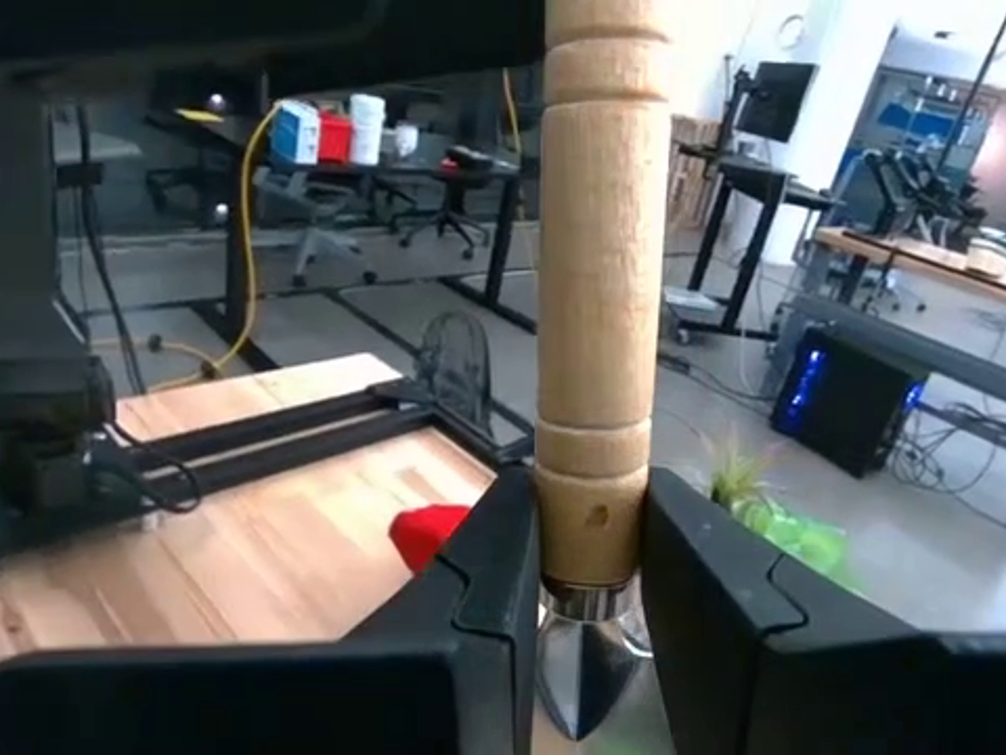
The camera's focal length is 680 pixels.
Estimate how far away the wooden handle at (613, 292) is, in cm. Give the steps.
Real span ≈ 1.6 cm
Opposite edges: (538, 291), (658, 293)
Span in the image = √((658 - 538)² + (293 - 291)²) = 120 px
Depth = focal length · real span / span in the image = 680 · 1.6 / 120 = 9.1 cm
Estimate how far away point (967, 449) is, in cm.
325.8
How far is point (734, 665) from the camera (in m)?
0.063
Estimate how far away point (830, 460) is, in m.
3.031
